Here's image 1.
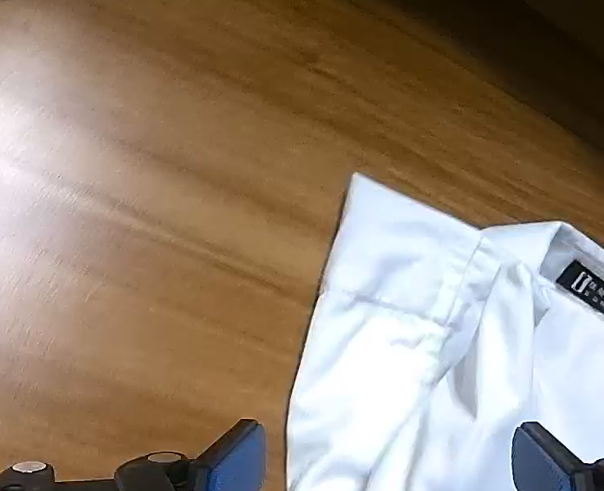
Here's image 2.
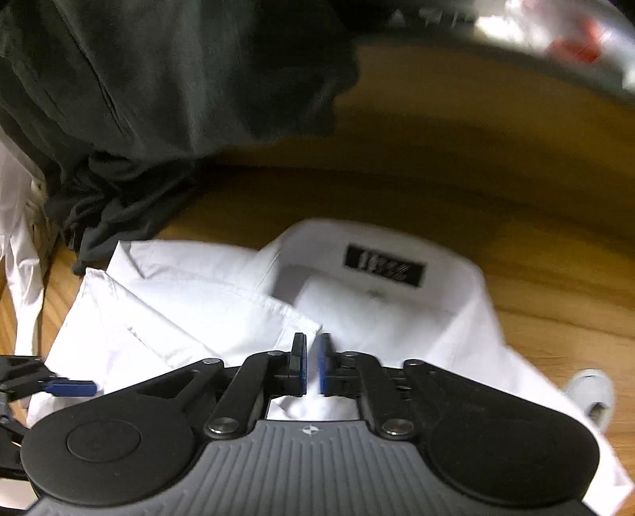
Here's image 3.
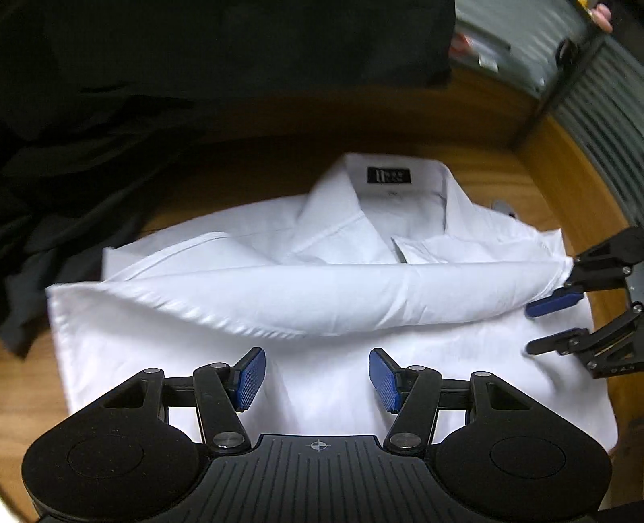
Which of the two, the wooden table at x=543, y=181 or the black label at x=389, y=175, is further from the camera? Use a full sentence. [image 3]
Out of the wooden table at x=543, y=181 and the black label at x=389, y=175, the one further from the camera is the wooden table.
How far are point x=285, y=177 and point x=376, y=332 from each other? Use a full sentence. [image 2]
The straight-line distance between point x=285, y=177 and point x=376, y=332 is 16.8 centimetres.
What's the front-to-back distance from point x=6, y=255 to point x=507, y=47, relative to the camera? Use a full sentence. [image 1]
Relative to the camera, point x=507, y=47 is deeper than point x=6, y=255 by 18.7 centimetres.
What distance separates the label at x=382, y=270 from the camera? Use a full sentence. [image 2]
The z-distance from the camera to the label at x=382, y=270 is 18.7 centimetres.
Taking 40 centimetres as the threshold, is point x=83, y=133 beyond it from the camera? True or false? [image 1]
false
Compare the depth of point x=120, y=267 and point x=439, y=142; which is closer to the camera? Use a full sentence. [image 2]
Of point x=120, y=267 and point x=439, y=142, the one in front from the camera's view is point x=439, y=142.
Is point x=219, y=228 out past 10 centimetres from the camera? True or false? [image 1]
true
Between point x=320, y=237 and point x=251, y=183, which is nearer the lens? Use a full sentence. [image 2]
Point x=251, y=183 and point x=320, y=237 differ in depth, and the closer of them is point x=320, y=237.
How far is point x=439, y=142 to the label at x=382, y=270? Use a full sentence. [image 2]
The Euclidean distance from point x=439, y=142 to the label at x=382, y=270 measures 10.1 centimetres.
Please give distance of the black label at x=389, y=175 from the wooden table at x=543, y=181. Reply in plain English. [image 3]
Straight-line distance, the black label at x=389, y=175 to the wooden table at x=543, y=181: 35.5 centimetres.
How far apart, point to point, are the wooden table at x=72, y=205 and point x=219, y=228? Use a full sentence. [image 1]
The Euclidean distance from the wooden table at x=72, y=205 to point x=219, y=228 measures 6.5 centimetres.
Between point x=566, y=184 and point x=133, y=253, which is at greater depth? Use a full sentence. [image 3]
Between point x=566, y=184 and point x=133, y=253, the one lying at greater depth is point x=566, y=184.
